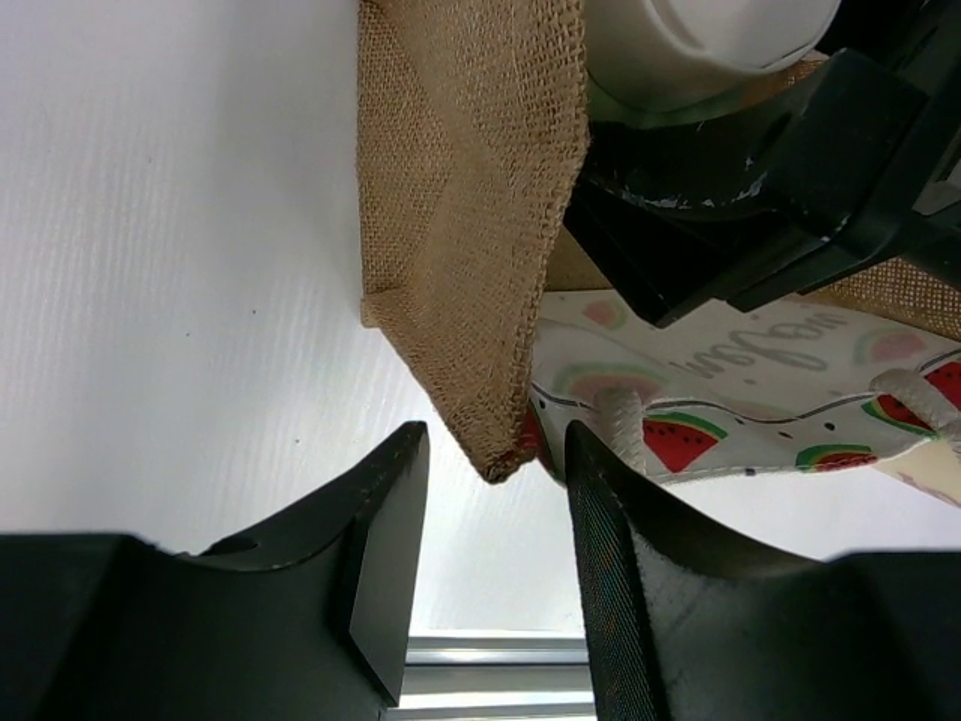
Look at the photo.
fingertip-to-canvas bag seen at (472, 104) lateral offset	6 mm to the left
lens-to-canvas bag seen at (472, 104) distance	150 mm
TCP to the white cap along tool axis	43 mm
